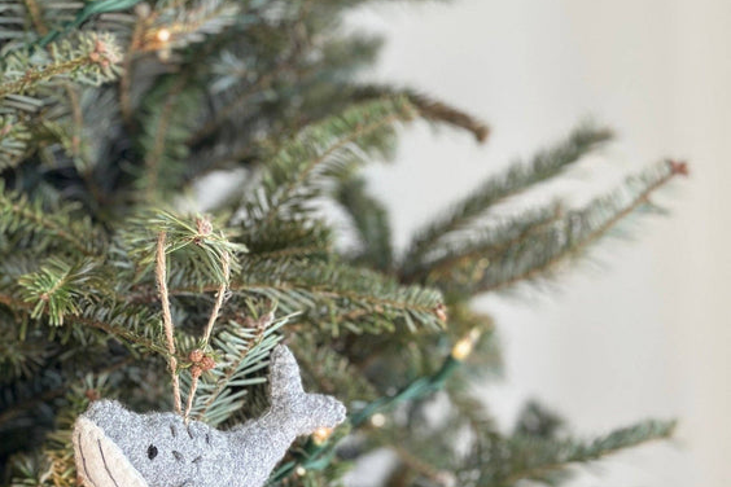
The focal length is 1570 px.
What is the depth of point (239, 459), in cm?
60.5
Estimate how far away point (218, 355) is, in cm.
60.9
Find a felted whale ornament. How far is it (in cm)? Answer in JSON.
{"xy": [195, 460], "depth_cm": 59.3}
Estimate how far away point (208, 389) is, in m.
0.621
